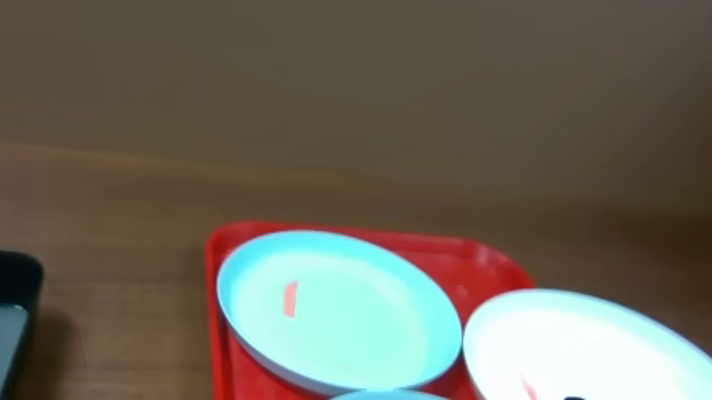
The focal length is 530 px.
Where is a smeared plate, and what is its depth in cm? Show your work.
Location: (344, 320)
Edge pixels: (223, 313), (455, 313)
Size in pixels = 455 - 223 = 232 px
Physical size ≈ 17.9 cm
Depth = focal length × physical size / size in pixels = 530 × 17.9 / 232 = 40.9 cm
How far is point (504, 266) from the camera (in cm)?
50.7
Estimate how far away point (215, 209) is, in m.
0.527
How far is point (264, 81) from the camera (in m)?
0.584
